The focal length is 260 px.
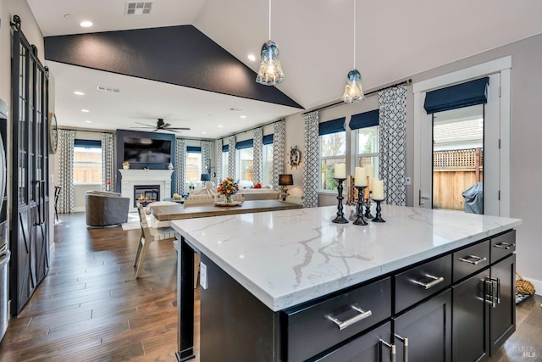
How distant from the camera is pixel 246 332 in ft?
2.95

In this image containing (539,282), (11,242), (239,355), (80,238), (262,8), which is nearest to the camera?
(239,355)

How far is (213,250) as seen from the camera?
108cm

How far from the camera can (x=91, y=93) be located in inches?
191

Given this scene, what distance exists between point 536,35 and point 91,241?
6675mm

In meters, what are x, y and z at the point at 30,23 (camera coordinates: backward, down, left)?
(-2.87, -1.71, 2.61)

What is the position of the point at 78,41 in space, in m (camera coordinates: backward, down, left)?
(-3.64, -1.91, 2.65)

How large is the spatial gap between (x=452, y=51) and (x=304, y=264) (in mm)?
3753

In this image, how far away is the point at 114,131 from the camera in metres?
8.61

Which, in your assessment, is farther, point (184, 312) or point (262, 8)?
point (262, 8)

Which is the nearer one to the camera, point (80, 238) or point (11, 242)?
point (11, 242)

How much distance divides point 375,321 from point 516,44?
3.64 m

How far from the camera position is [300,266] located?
35.5 inches

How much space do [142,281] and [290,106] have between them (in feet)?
14.4

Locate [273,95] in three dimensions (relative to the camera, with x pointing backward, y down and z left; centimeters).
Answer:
(-552, -179, -6)

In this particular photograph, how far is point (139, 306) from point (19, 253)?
1069 millimetres

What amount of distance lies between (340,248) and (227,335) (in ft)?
1.86

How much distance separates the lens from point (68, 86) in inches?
174

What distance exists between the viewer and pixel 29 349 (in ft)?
5.88

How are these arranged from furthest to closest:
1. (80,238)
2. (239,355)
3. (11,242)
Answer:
(80,238)
(11,242)
(239,355)

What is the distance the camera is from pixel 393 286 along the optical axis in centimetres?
99

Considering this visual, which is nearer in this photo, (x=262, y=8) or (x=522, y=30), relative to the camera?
(x=522, y=30)

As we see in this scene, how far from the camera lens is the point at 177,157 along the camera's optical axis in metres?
9.86
